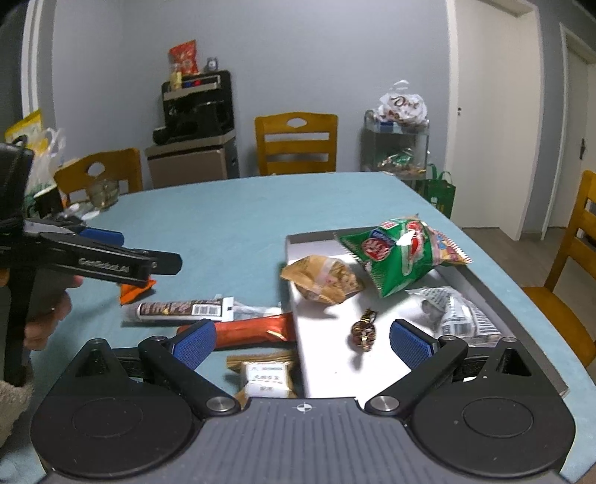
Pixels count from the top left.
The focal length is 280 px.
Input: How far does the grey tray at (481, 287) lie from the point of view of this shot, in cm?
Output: 24.1 cm
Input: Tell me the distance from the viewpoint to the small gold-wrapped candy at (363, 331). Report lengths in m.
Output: 0.230 m
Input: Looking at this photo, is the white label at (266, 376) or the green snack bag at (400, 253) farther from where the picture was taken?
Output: the green snack bag
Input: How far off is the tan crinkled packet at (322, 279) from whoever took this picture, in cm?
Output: 25.8 cm
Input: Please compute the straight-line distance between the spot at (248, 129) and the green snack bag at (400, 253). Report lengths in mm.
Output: 1434 mm
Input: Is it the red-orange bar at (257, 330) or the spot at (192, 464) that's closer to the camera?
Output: the spot at (192, 464)
